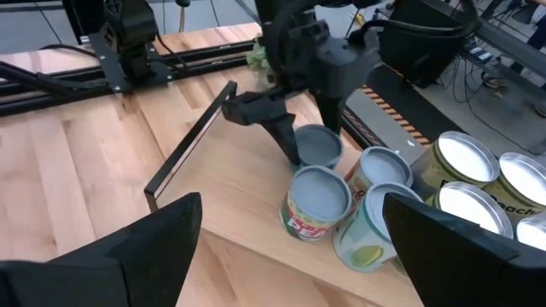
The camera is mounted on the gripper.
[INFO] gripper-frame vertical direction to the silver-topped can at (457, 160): down
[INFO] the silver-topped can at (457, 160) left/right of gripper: right
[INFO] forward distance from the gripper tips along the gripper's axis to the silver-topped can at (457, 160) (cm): 17.6
